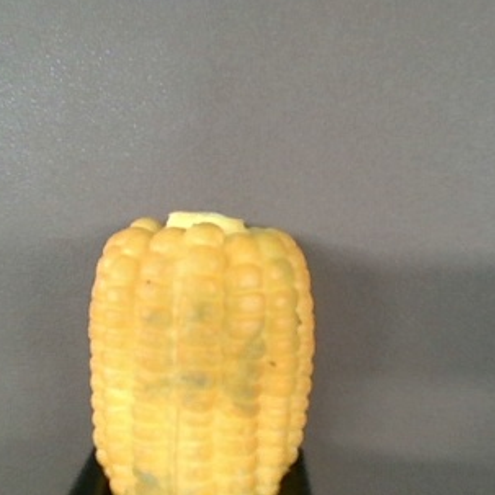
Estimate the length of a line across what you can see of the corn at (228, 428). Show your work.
Real size ≈ 4.5 cm
Endpoints: (93, 428), (303, 428)
Size in the image = 303 - 93 = 210 px
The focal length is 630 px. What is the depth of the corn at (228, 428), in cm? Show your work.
Distance = focal length · real size / size in the image = 630 · 4.5 / 210 = 13.5 cm
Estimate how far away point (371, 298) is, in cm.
16.1
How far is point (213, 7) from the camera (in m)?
0.157
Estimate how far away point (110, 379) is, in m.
0.132
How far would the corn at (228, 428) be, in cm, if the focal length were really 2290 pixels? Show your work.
Distance = focal length · real size / size in the image = 2290 · 4.5 / 210 = 49.1 cm
